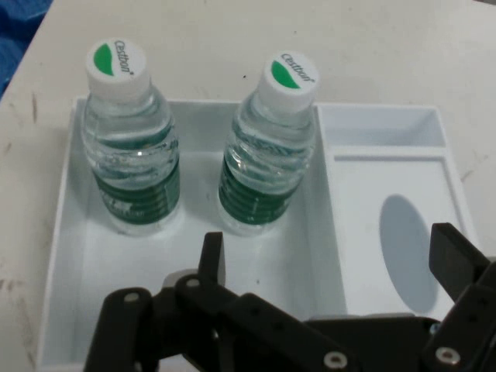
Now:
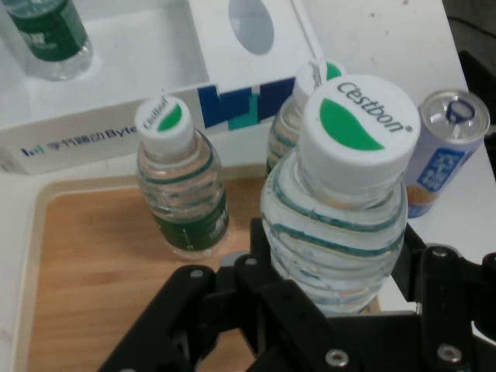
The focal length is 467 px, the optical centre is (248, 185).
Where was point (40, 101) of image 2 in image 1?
[99, 254]
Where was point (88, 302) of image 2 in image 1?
out of view
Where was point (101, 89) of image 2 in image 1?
[180, 252]
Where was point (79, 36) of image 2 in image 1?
[173, 192]
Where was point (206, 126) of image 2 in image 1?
hidden
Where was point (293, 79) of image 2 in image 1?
hidden
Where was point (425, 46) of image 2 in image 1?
out of view
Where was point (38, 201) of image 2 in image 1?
out of view
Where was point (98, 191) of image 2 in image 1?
out of view
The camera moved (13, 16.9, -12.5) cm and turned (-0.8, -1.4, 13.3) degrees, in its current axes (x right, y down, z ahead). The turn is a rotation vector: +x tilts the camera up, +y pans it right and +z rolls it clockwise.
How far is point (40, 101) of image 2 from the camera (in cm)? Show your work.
Match in image 1: (99, 254)
Lens distortion: small
Without the rotation = (99, 254) rotated by (0.8, 1.4, -13.3) degrees = (131, 278)
Shift in y = 278 - 101 = 177 px
Pixels from centre = 278 - 185 = 93 px
Depth = (focal length × move down - pixels from centre × move ahead) / shift = (467 × 16.9 - 93 × (-12.5)) / 177 = (7892.3 - (-1162.5)) / 177 = 9054.8 / 177 = 51.2 cm
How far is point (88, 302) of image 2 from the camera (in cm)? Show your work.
Match in image 1: out of view, so can't triangulate
Estimated depth ≈ 42.8 cm
